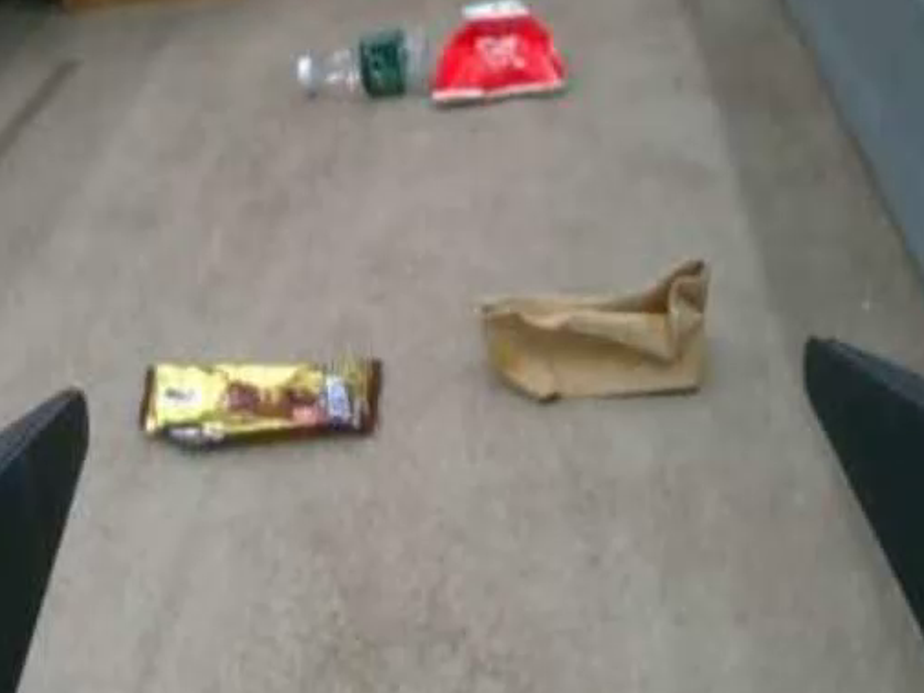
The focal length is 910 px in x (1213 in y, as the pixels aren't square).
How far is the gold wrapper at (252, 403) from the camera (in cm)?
78.9
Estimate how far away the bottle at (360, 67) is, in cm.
121.3
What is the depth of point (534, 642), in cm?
57.7
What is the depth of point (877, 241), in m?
0.818
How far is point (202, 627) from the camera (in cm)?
62.4
